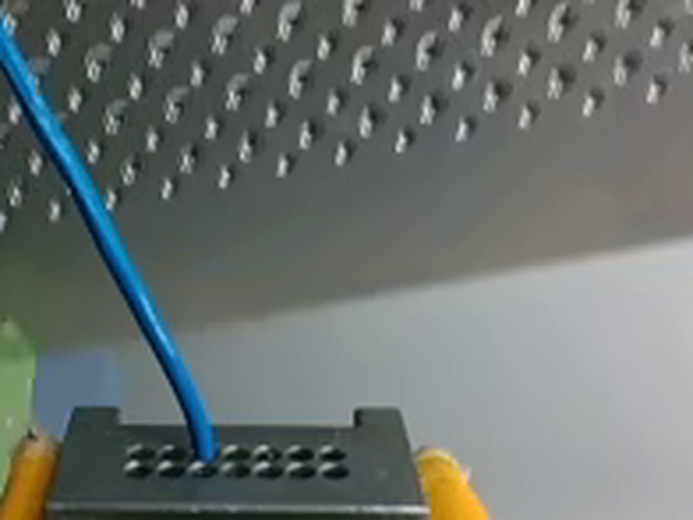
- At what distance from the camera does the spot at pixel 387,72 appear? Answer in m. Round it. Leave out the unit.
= 0.34
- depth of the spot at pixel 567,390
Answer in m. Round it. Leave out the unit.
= 0.55
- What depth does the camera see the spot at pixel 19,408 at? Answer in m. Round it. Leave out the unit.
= 0.41
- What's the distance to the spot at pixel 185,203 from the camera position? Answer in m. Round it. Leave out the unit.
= 0.37
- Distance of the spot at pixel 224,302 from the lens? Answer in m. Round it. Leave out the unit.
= 0.40
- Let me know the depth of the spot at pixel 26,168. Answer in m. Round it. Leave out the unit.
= 0.35
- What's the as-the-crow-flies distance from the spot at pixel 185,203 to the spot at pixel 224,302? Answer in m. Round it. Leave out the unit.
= 0.05
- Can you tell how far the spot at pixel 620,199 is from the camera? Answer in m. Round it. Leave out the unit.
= 0.39
